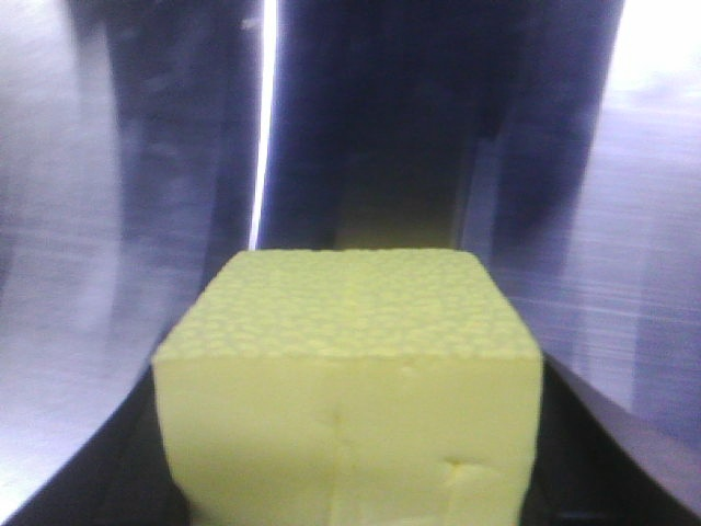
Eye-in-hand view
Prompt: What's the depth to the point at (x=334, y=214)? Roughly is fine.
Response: 0.21 m

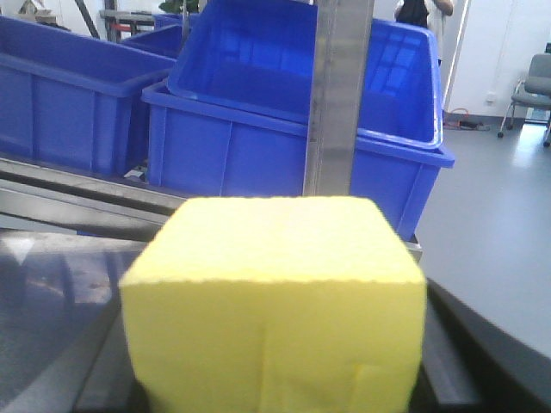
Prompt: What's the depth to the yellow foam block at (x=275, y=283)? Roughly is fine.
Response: 0.07 m

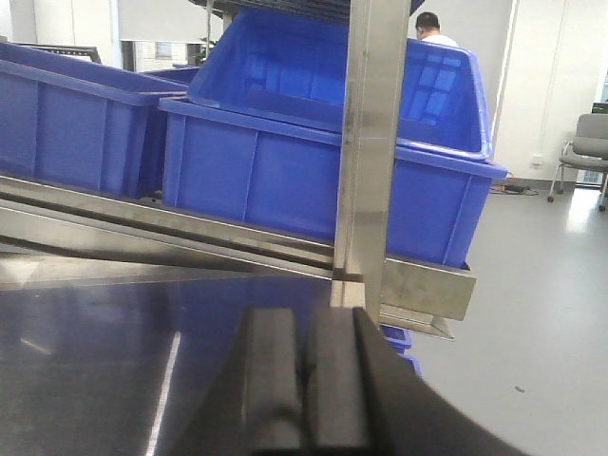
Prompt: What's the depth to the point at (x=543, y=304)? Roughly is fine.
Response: 1.99 m

